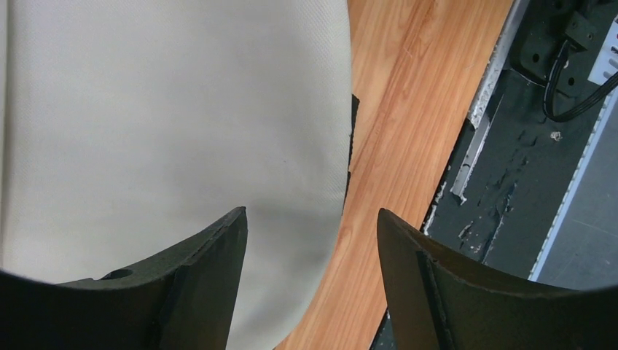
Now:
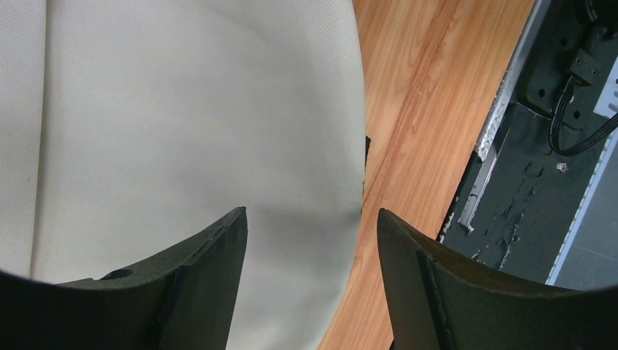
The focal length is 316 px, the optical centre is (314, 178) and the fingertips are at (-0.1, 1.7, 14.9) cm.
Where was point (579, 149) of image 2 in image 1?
[572, 114]
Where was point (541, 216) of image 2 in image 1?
[535, 186]
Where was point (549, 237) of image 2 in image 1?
[542, 208]
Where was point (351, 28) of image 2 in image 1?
out of view
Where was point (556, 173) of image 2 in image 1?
[550, 142]
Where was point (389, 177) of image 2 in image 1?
[379, 144]
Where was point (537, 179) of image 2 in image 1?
[531, 148]
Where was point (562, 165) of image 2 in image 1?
[556, 134]
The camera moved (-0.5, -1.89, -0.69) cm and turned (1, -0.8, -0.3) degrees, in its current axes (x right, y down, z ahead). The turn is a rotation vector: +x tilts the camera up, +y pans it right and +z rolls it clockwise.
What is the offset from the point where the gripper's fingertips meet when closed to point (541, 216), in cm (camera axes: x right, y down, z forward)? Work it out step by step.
Same point in image 1: (535, 186)
Lens distortion: small
Without the rotation = (535, 186) rotated by (-1, 0.8, 0.3) degrees = (542, 193)
Disparity in y = 193 - 216 = -23 px
Pixels from centre = 193 - 178 = 15 px
Depth = (focal length * move down - pixels from centre * move ahead) / disparity = (316 * (-1.89) - 15 * (-0.69)) / (-23) = (-597.24 - (-10.35)) / (-23) = -586.89 / (-23) = 25.5 cm
Right of the camera: about 18.6 cm
Down from the camera: about 3.1 cm
Offset = (right, down, depth) - fingertips = (18.6, 3.1, 25.5) - (-0.1, 1.7, 14.9) = (18.7, 1.4, 10.6) cm
Between the fingers? no
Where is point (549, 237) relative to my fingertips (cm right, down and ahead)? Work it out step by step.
Same point in image 1: (542, 208)
Lens distortion: small
Without the rotation = (542, 208) rotated by (-1, 0.8, 0.3) degrees = (549, 215)
Disparity in y = 215 - 237 = -22 px
Pixels from centre = 215 - 178 = 37 px
Depth = (focal length * move down - pixels from centre * move ahead) / disparity = (316 * (-1.89) - 37 * (-0.69)) / (-22) = (-597.24 - (-25.53)) / (-22) = -571.71 / (-22) = 26.0 cm
Right of the camera: about 19.6 cm
Down from the camera: about 4.9 cm
Offset = (right, down, depth) - fingertips = (19.6, 4.9, 26.0) - (-0.1, 1.7, 14.9) = (19.7, 3.2, 11.1) cm
Between the fingers? no
